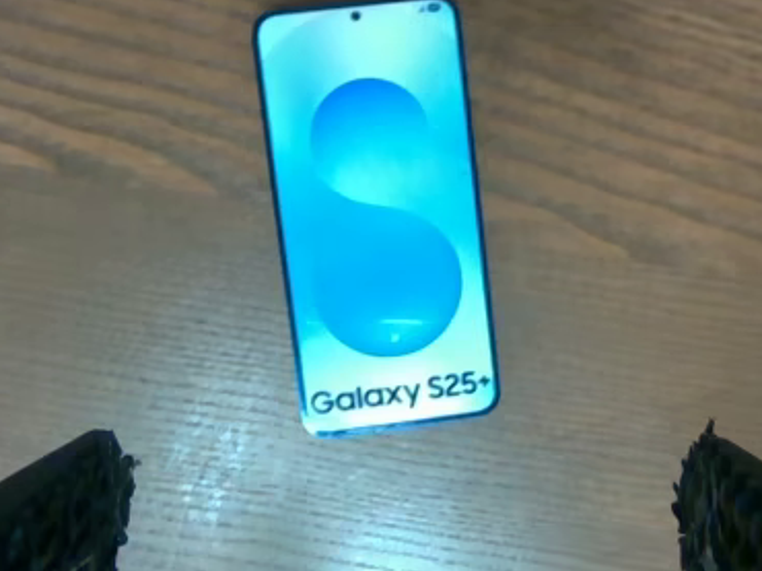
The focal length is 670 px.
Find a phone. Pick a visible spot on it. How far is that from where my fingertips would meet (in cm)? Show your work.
Where the fingertips would meet: pixel (403, 471), depth ≈ 9.5 cm
Phone: pixel (361, 60), depth ≈ 24.1 cm
Forward = object depth - fingertip depth = 24.1 - 9.5 = 14.6 cm
Right of the fingertips ≈ -1.7 cm
Down from the fingertips ≈ -9.6 cm
Total distance = √(forward² + right² + down²) = √(14.6² + (-1.7)² + (-9.6)²) = 17.6 cm
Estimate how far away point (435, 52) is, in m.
0.243
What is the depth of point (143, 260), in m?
0.249
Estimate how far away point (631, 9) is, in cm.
25.8
